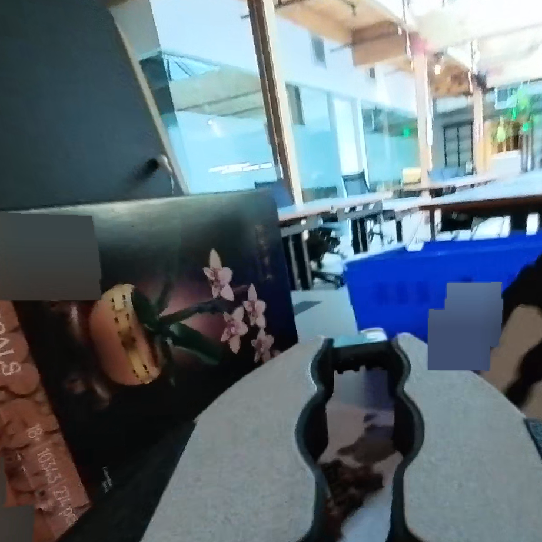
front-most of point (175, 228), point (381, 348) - point (381, 348)
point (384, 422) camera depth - 36.1 cm
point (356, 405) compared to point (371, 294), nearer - point (356, 405)
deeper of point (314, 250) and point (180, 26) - point (180, 26)
